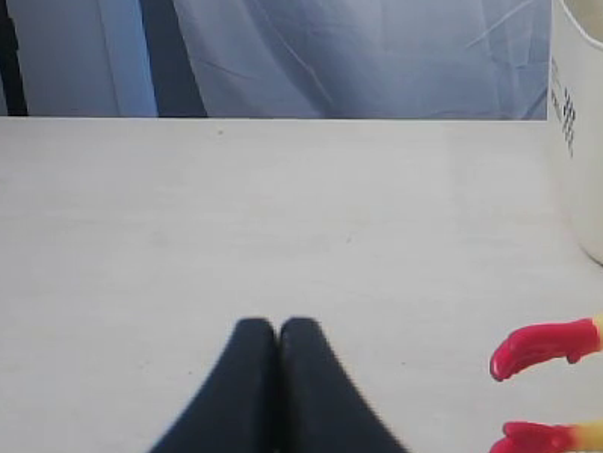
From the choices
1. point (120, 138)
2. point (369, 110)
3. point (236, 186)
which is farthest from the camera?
point (369, 110)

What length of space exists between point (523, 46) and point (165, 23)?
1.638 feet

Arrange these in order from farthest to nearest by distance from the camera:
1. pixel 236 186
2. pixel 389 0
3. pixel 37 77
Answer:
pixel 37 77 > pixel 389 0 > pixel 236 186

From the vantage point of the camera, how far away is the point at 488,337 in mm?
431

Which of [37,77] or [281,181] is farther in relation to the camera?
[37,77]

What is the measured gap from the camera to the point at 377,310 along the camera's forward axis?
17.98 inches

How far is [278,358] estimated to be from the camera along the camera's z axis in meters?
0.102

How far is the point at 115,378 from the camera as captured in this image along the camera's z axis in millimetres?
415

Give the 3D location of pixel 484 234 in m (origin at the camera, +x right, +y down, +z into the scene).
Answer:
(0.126, 0.005, 0.522)

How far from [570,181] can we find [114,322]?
0.303 meters

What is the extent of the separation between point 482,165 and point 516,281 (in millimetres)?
158

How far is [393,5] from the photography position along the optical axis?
2.665ft

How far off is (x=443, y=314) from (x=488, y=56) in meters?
0.451

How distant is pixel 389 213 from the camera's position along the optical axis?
21.71 inches

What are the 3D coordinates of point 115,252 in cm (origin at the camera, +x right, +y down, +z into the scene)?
(-13.1, 1.9, 52.4)

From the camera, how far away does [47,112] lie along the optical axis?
3.935ft

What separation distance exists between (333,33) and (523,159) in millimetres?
336

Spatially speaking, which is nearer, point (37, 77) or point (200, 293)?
point (200, 293)

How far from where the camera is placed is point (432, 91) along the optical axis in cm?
85.6

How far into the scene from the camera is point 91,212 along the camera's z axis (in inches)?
22.64

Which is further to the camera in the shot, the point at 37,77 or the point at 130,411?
the point at 37,77

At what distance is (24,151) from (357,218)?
0.329m

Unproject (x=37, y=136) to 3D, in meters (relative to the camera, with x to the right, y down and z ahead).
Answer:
(-0.255, -0.086, 0.705)
